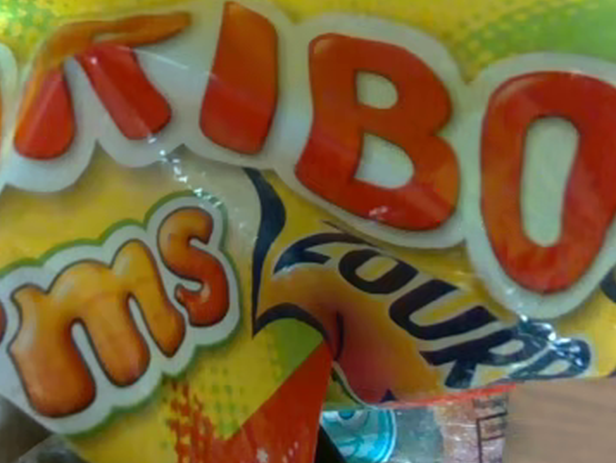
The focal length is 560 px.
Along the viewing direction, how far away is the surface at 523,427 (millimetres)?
Around 136 millimetres.

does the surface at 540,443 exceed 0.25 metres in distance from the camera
No.

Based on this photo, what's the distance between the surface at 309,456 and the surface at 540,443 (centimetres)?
Around 8.9 centimetres.

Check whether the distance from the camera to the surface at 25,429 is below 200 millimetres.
Yes.

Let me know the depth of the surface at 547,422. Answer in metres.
Around 0.138 metres.

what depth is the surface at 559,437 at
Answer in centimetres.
Around 14.0 centimetres.

